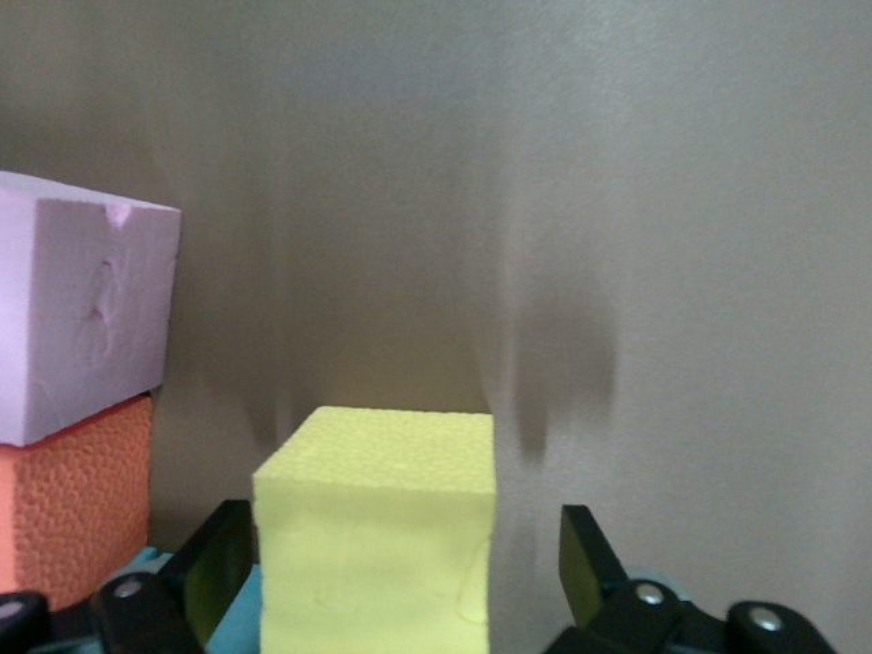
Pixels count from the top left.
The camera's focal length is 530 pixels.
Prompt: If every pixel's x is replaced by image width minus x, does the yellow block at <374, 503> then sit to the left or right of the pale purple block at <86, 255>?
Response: Left

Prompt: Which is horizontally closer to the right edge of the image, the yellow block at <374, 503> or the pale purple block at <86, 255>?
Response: The yellow block

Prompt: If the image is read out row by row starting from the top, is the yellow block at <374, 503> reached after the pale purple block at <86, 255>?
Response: Yes

